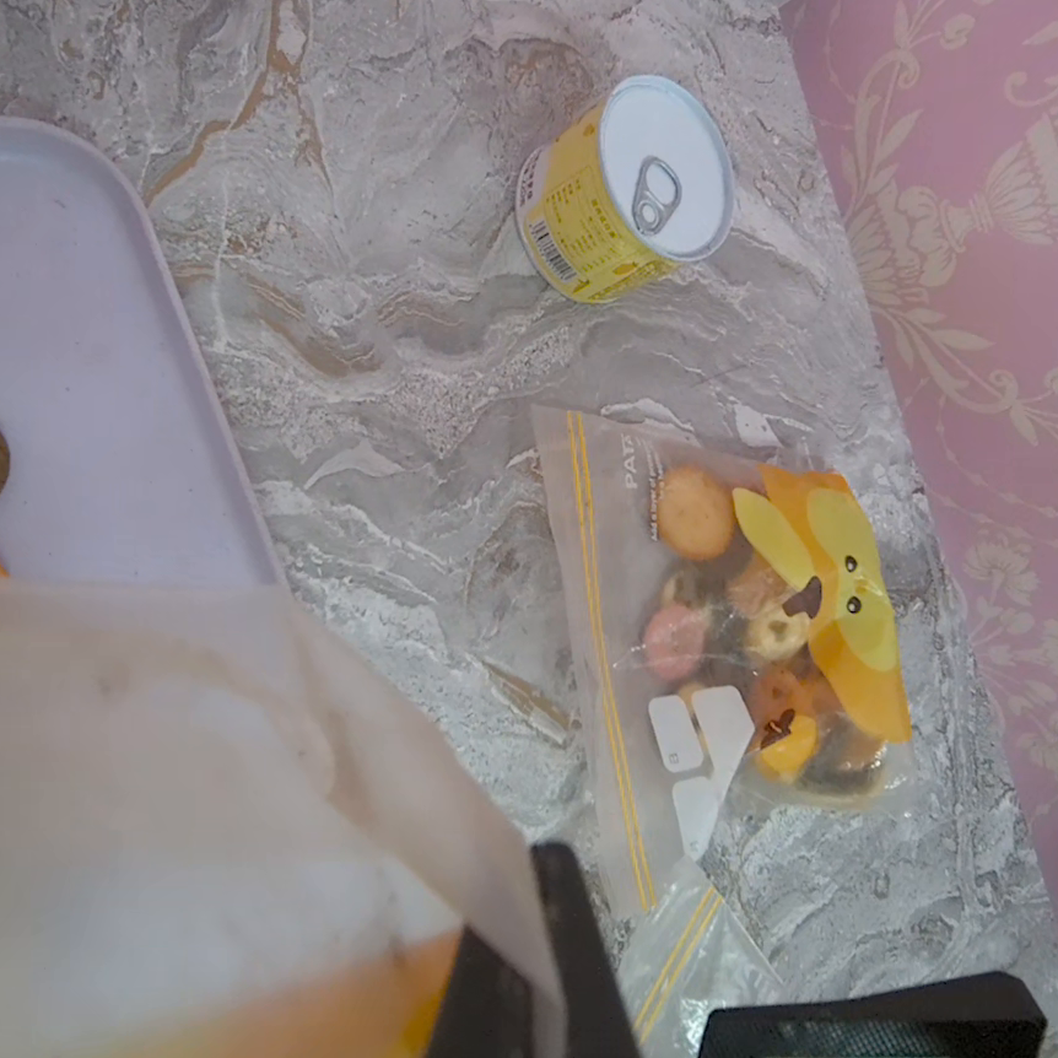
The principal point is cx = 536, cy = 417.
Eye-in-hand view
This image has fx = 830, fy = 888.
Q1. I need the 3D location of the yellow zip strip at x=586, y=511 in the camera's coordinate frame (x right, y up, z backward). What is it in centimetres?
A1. (2.3, -3.7, -34.3)

